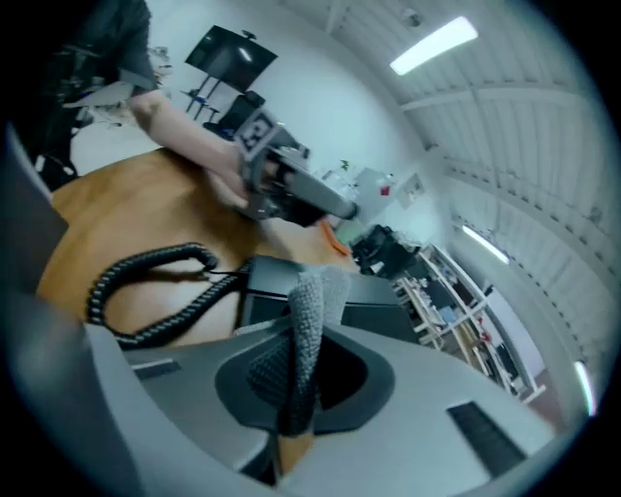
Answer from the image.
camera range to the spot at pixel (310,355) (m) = 0.08
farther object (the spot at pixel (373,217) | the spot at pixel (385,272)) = spot at pixel (373,217)
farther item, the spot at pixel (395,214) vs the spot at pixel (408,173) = spot at pixel (395,214)
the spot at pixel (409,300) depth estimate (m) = 3.00
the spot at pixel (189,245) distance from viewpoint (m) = 0.11
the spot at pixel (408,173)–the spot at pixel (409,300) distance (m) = 2.83
